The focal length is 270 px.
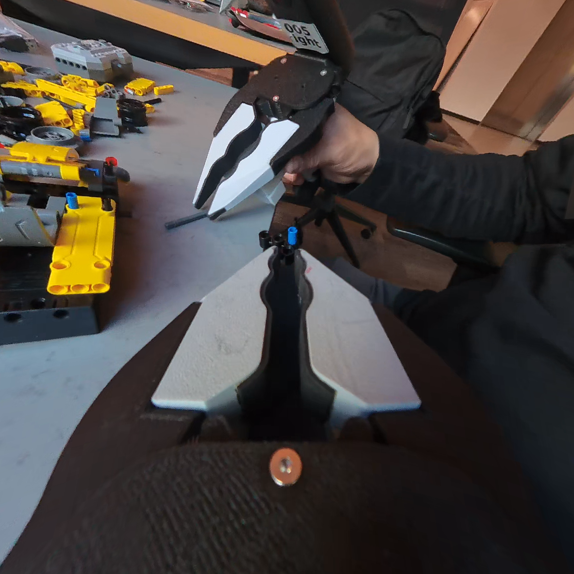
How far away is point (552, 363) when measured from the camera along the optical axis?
0.16 meters

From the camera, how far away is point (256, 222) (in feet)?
0.82

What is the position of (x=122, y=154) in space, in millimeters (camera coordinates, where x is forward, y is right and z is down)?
(272, -167, -135)

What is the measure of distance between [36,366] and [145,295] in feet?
0.19

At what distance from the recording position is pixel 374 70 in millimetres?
864

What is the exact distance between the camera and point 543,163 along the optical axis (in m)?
0.31

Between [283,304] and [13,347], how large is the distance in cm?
14.4

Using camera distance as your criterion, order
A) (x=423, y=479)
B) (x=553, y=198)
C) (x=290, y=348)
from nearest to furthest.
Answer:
(x=423, y=479) → (x=290, y=348) → (x=553, y=198)

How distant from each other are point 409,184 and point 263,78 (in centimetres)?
19.1

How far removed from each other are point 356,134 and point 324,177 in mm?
56

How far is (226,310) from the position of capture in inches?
3.61

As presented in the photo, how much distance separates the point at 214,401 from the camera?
0.07 meters

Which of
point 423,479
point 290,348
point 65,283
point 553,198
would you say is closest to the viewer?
point 423,479

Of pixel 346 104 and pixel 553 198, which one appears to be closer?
pixel 553 198

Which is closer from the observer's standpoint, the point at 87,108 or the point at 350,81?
the point at 87,108

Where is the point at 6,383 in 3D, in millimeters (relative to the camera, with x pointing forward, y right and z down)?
(124, -125, 43)

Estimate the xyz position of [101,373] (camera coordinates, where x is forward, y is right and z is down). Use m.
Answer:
(0.135, -0.091, 0.042)

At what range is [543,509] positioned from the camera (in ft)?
0.46

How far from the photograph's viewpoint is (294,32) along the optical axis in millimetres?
209

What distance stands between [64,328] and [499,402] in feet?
0.82

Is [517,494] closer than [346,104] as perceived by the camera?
Yes

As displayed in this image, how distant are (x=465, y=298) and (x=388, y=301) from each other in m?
0.10

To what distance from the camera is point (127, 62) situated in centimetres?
39.8
